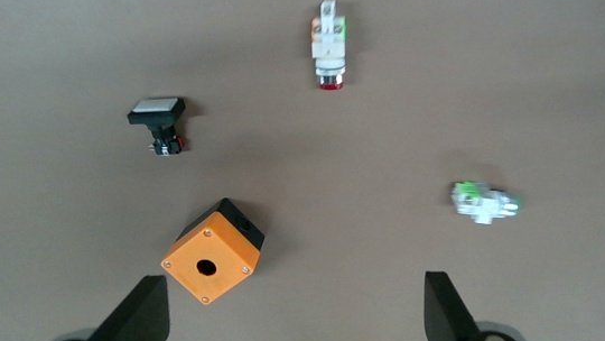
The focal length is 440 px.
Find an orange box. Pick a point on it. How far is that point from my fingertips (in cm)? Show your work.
Where the fingertips would meet: at (298, 283), depth ≈ 16.4 cm
Orange box: at (214, 254), depth ≈ 45.1 cm
Forward = object depth - fingertip depth = 45.1 - 16.4 = 28.7 cm
Right of the fingertips ≈ -10.6 cm
Down from the fingertips ≈ 7.8 cm
Total distance = sqrt(forward^2 + right^2 + down^2) = sqrt(28.7^2 + (-10.6)^2 + 7.8^2) = 31.6 cm
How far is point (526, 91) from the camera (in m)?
0.433
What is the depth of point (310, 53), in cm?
43.7
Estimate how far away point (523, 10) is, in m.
0.408
